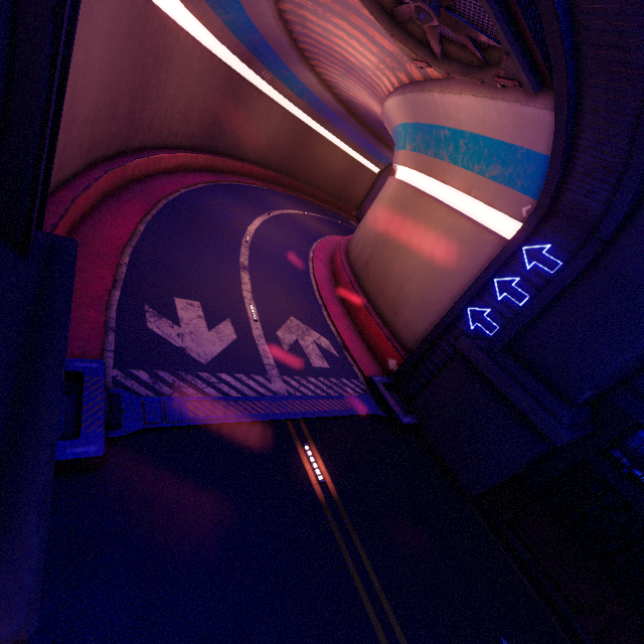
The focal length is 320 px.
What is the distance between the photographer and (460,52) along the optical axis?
10.5 metres

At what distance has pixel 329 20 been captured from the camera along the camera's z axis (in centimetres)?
1716

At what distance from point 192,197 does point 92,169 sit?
26.9ft

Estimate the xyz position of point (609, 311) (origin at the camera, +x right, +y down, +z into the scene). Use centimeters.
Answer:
(863, -32, 967)

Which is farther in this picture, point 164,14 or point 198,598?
point 164,14

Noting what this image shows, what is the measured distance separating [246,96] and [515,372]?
99.2 feet

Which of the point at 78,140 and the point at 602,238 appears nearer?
the point at 602,238

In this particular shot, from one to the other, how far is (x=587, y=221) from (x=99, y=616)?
14828 mm

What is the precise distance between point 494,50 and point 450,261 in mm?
7386

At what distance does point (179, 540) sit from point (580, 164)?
13.9 meters

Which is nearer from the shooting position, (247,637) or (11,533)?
(11,533)

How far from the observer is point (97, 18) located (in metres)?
9.10

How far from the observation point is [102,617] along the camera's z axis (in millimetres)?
4758

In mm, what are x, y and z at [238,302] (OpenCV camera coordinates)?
(-3557, -841, 13797)

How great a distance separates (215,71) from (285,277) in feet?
52.9

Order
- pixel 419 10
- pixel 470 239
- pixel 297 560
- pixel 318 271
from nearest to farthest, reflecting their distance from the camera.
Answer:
pixel 297 560 → pixel 419 10 → pixel 470 239 → pixel 318 271

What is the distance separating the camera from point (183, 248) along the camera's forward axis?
1498 centimetres

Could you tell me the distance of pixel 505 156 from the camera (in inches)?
480

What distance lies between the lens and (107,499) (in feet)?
19.4

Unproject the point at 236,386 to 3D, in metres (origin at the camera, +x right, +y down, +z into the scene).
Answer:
(-2.60, 1.99, 9.85)

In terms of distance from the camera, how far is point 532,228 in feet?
37.0

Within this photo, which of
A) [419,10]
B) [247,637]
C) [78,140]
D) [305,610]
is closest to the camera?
[247,637]

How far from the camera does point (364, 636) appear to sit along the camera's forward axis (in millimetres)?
6379
